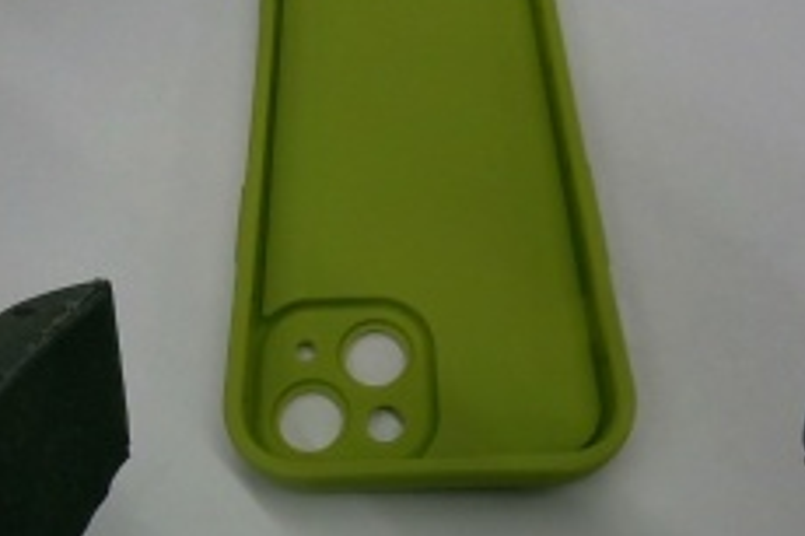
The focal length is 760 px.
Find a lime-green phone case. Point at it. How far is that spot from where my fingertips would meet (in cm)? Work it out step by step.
Where the fingertips would meet: pixel (457, 306), depth ≈ 11.2 cm
Lime-green phone case: pixel (421, 239), depth ≈ 17.3 cm
Ahead = object depth - fingertip depth = 17.3 - 11.2 = 6.1 cm
Right of the fingertips ≈ -0.3 cm
Down from the fingertips ≈ -1.1 cm
Distance = sqrt(ahead^2 + right^2 + down^2) = sqrt(6.1^2 + (-0.3)^2 + (-1.1)^2) = 6.2 cm
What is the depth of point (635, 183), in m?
0.183
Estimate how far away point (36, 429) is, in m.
0.073
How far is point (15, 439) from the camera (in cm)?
6.9
